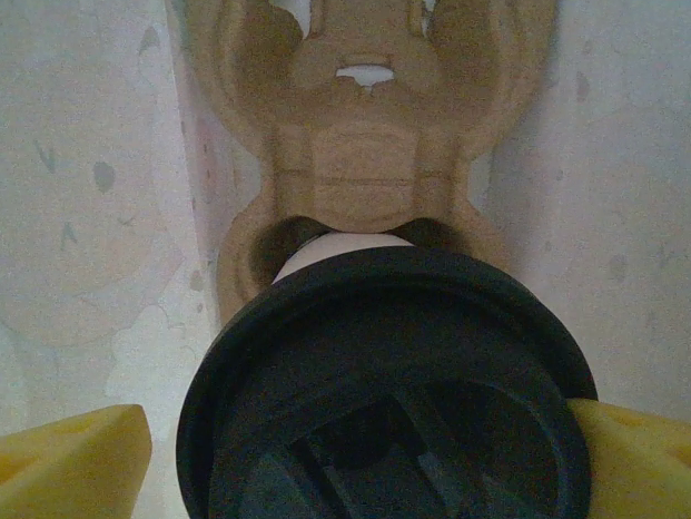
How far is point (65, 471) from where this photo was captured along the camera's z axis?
6.8 centimetres

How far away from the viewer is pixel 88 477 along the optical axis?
0.074 metres

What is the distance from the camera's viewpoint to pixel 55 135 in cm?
16.4

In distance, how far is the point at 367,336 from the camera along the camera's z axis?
0.287 ft

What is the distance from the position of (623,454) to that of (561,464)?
14mm

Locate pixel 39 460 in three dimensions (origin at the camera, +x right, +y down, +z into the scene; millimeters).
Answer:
(-49, 32, 68)

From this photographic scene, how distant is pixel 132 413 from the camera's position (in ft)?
0.293

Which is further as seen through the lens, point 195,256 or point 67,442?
point 195,256

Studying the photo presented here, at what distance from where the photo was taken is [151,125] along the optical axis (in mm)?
159

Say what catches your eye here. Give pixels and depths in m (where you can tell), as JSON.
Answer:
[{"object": "black plastic lid", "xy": [378, 380], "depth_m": 0.079}, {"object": "moulded brown pulp cup carrier", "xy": [362, 157]}]

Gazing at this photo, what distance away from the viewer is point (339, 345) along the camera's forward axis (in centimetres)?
8.7

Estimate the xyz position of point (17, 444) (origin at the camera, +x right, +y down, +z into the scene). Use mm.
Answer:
(-56, 31, 73)

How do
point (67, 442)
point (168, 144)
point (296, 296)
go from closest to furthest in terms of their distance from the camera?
point (67, 442)
point (296, 296)
point (168, 144)

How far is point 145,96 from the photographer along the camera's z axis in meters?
0.156

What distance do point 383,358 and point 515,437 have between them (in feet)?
0.103

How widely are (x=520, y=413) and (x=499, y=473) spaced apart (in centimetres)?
1.3

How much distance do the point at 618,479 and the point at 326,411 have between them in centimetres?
5.1

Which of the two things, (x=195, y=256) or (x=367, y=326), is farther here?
(x=195, y=256)
